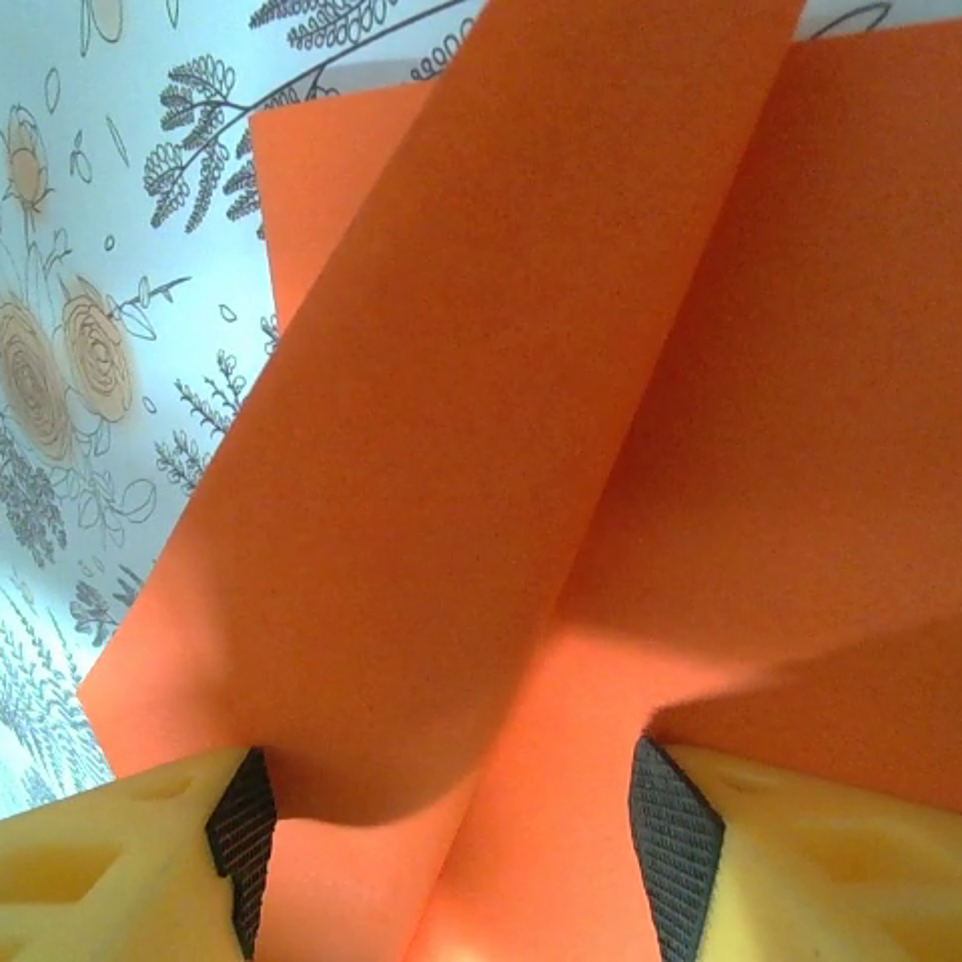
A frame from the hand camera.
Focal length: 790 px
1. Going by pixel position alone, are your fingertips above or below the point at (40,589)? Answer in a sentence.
In the image, the fingertips are below the point at (40,589).
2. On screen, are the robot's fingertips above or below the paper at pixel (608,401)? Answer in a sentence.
In the frame, the robot's fingertips are below the paper at pixel (608,401).
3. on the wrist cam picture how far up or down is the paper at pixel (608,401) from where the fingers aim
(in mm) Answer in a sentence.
The gripper's vertical error to the paper at pixel (608,401), expressed in its own frame, is 48 millimetres up.
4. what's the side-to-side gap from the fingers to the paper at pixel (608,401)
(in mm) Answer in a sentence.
Relative to the jaws, the side-to-side position of the paper at pixel (608,401) is 13 millimetres to the right.
